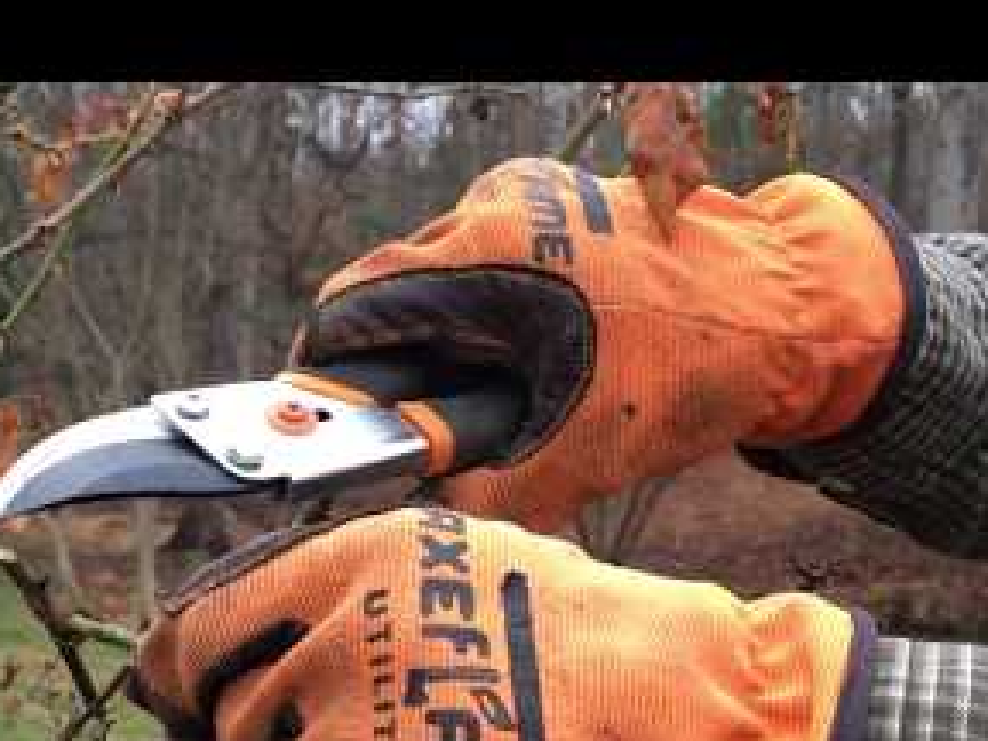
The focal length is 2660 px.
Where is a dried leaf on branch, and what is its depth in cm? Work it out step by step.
Location: (667, 145)
Opposite edges: (656, 84), (674, 231)
Size in pixels = √((674 − 656)² + (231 − 84)²) = 148 px
Physical size ≈ 4.3 cm
Distance = focal length × physical size ÷ size in pixels = 2660 × 4.3 ÷ 148 = 77.3 cm
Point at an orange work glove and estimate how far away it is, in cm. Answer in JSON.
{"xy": [519, 735], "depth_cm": 64.4}
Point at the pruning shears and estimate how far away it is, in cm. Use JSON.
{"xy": [279, 437], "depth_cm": 74.7}
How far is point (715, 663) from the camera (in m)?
0.663
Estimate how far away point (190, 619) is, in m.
0.675
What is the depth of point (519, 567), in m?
0.666
